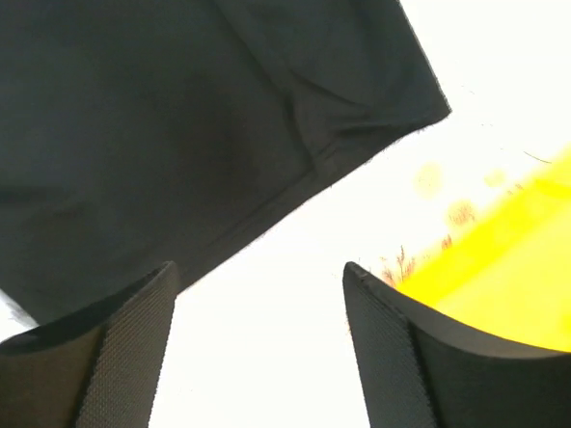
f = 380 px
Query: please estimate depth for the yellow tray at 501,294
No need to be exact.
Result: 328 millimetres
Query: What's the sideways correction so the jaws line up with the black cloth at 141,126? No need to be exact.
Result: 81 millimetres to the left
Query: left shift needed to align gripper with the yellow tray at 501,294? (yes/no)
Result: No
